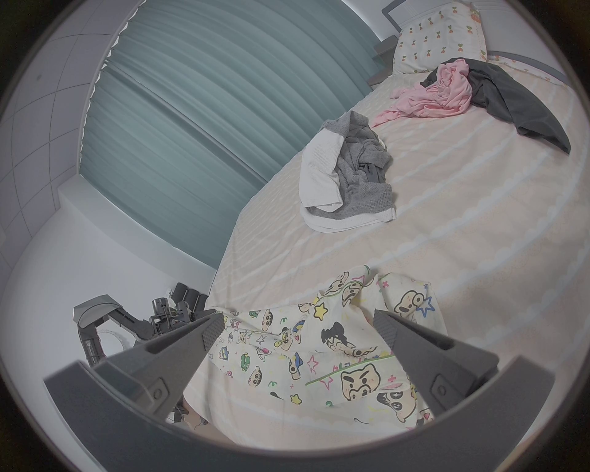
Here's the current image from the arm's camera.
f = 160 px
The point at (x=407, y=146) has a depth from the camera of 31 cm.
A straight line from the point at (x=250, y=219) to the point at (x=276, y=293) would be 71 cm long.
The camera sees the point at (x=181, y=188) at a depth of 147 cm.
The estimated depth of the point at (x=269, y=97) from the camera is 101 cm.
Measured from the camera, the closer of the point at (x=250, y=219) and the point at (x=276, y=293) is the point at (x=276, y=293).
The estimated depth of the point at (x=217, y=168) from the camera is 138 cm.
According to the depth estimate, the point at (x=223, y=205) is 165 cm from the camera.
